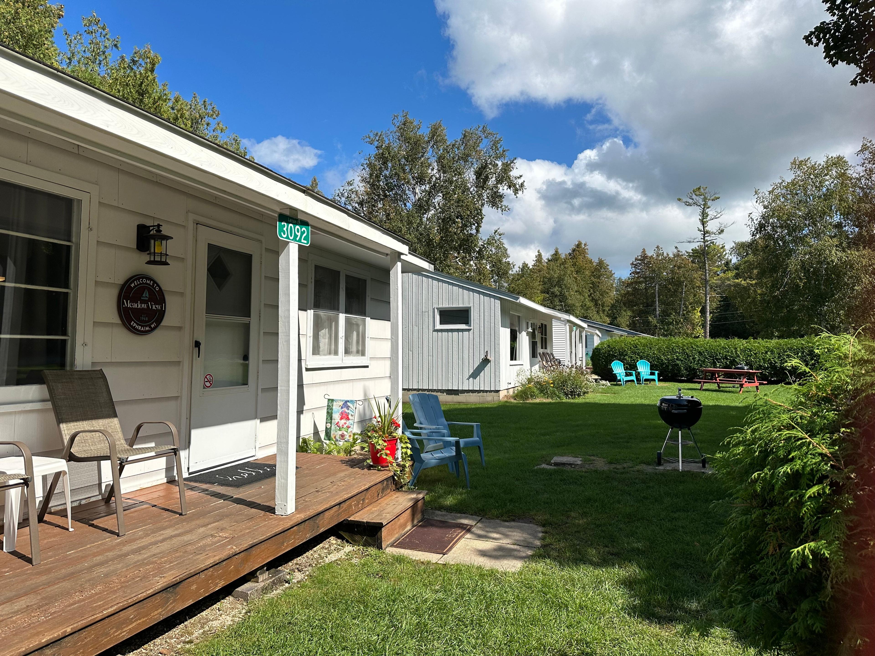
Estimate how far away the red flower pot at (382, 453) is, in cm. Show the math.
Opposite edges: (368, 449), (399, 449)
Real size ≈ 27.9 cm
Apparent size = 399 − 368 = 31 px
Focal length ≈ 510 px
Distance = focal length × real size ÷ apparent size = 510 × 27.9 ÷ 31 = 459.0 cm
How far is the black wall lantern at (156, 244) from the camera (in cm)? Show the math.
Opposite edges: (158, 223), (158, 265)
Real size ≈ 31.2 cm
Apparent size = 265 − 223 = 42 px
Distance = focal length × real size ÷ apparent size = 510 × 31.2 ÷ 42 = 378.9 cm
